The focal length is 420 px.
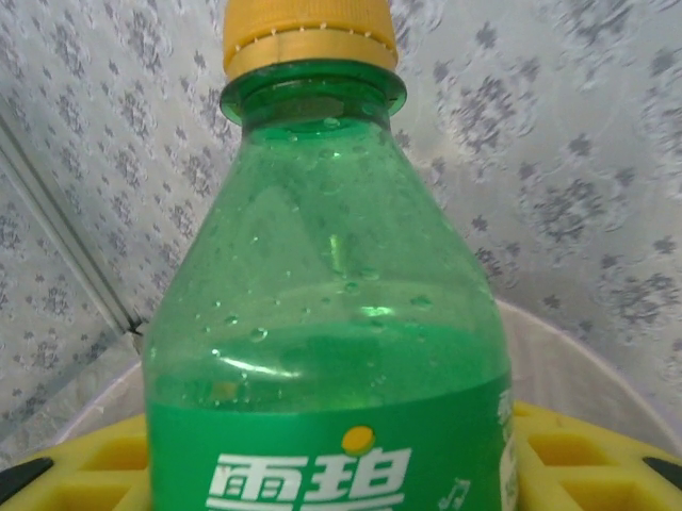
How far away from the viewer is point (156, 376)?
57mm

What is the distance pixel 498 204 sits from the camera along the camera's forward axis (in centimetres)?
30.0

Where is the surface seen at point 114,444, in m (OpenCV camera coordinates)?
(-0.038, 0.032, 0.069)

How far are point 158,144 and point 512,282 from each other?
1.221ft

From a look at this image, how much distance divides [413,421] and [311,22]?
0.192 ft

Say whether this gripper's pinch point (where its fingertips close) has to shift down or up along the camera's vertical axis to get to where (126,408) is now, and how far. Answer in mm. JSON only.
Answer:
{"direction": "down", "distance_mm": 42}

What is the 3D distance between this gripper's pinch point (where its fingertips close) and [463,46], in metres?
0.236

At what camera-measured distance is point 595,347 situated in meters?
0.333

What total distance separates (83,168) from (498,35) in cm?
51.8

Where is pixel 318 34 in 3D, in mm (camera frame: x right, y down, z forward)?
(-4, -34, 63)

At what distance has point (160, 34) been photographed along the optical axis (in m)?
0.349

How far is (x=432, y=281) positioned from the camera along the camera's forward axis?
0.060 meters

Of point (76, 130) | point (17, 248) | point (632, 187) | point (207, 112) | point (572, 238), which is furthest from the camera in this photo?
point (17, 248)

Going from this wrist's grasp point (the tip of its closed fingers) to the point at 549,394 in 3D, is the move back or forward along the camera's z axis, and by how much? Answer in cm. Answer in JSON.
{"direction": "forward", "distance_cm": 11.6}

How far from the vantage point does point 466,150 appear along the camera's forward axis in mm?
287

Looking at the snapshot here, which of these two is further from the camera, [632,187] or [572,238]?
[572,238]

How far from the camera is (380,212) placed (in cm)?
6.4

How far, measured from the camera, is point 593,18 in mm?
214

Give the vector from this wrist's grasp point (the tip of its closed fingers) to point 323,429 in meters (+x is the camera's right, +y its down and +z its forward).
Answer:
(-0.003, -0.015, -0.045)

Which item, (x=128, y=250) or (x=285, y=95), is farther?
(x=128, y=250)

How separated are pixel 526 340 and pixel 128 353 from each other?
0.636 m

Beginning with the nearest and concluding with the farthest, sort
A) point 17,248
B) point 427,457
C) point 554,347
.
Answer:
point 427,457 → point 554,347 → point 17,248

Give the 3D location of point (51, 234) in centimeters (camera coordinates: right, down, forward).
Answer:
(-43.7, -3.2, 62.0)

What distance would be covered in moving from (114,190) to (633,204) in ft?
1.801

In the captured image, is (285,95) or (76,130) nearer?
(285,95)

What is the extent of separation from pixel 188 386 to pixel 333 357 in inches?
0.75

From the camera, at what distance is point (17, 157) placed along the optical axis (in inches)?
21.67
